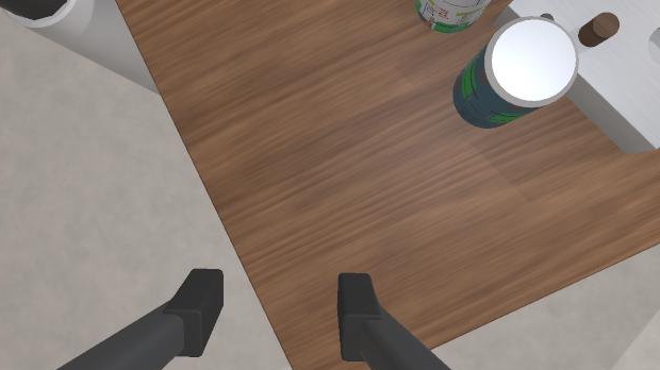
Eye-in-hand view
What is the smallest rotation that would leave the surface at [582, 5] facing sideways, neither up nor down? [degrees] 90°
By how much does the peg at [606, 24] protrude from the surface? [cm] 2.6 centimeters
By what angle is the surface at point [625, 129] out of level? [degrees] 90°
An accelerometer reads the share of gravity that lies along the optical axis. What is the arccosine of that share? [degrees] 3°
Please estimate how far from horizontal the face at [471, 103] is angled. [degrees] 90°
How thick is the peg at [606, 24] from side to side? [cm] 2.1 centimeters
